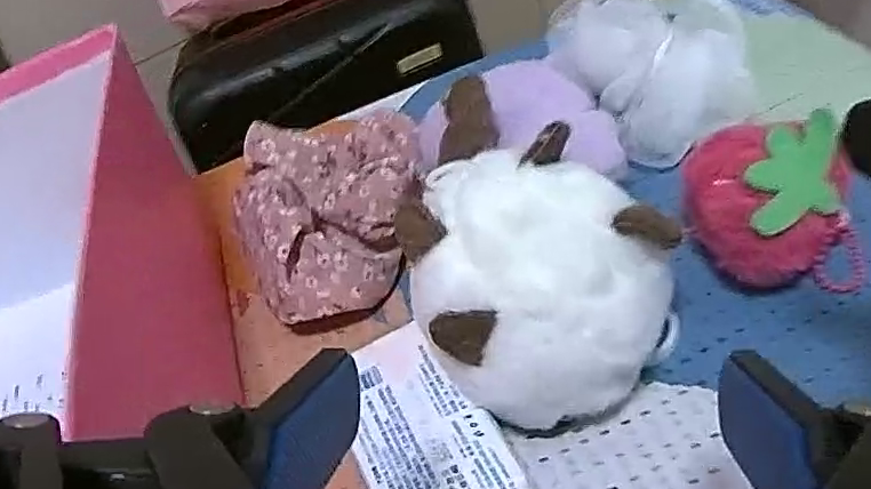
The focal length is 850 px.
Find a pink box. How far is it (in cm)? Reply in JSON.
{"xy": [16, 248], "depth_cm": 34.1}
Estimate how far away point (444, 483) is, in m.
0.216
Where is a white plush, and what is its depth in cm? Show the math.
Pixel: (581, 294)
Edges: (520, 426), (561, 162)
Size in pixels = √((561 − 520)² + (426 − 162)²) = 267 px
True size ≈ 7.6 cm
Distance = focal length × true size / size in pixels = 850 × 7.6 / 267 = 24.2 cm
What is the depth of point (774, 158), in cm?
27.2
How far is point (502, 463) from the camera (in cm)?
22.1
